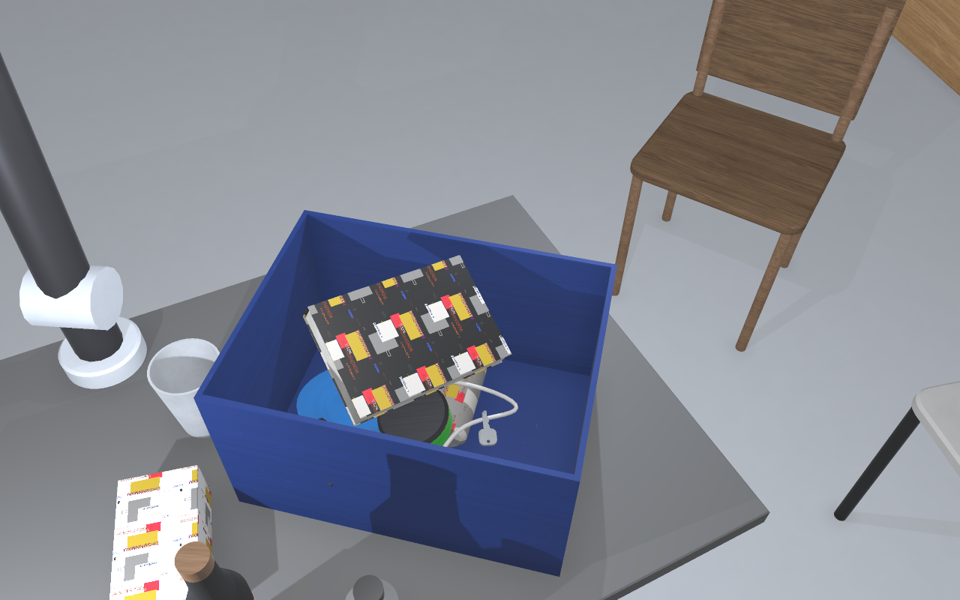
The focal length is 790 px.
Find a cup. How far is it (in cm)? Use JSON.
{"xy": [182, 376], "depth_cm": 102.4}
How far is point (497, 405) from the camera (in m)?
1.067
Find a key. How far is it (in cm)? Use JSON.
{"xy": [487, 433], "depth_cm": 91.9}
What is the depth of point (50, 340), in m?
2.135
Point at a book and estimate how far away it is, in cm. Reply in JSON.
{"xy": [405, 337], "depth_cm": 87.4}
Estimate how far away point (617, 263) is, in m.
2.181
